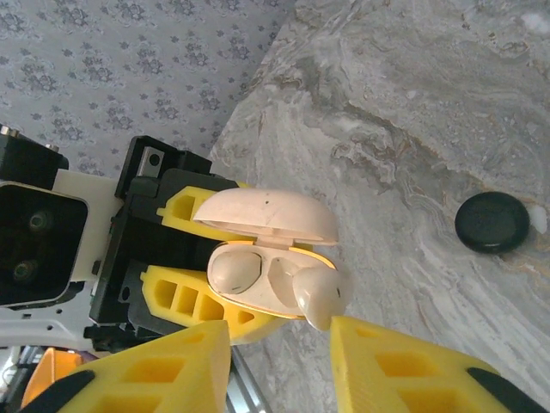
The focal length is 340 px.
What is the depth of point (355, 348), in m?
0.072
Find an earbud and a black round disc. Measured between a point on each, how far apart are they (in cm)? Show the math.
Earbud: at (235, 270), depth ≈ 11.3 cm
Black round disc: at (491, 221), depth ≈ 24.8 cm
Gap across the image ≈ 17.4 cm
Depth gap = 24.8 - 11.3 = 13.5 cm
Straight-line distance = √(gap across the image² + depth gap²) = √(17.4² + 13.5²) = 22.0 cm
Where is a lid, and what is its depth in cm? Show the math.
Position in the image: (245, 211)
Opposite edges: (264, 237), (270, 190)
Size in the image = √((270 - 264)² + (237 - 190)²) = 47 px
Physical size ≈ 1.6 cm
Distance = focal length × physical size / size in the image = 340 × 1.6 / 47 = 11.6 cm
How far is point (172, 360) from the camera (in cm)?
7.1
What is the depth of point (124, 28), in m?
0.551
